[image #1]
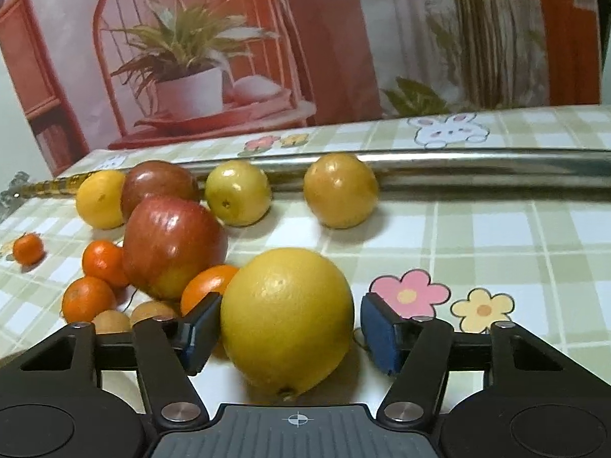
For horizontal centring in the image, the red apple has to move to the right.
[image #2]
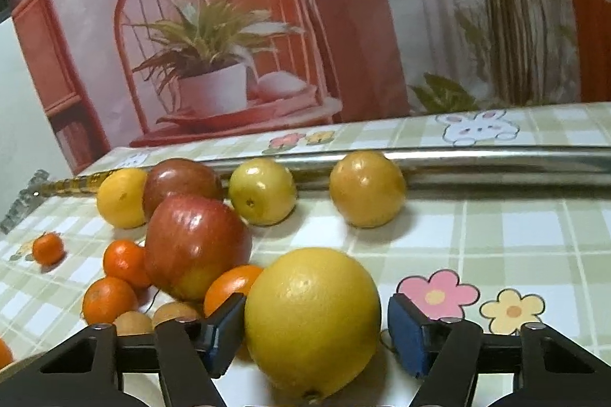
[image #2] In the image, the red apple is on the left.
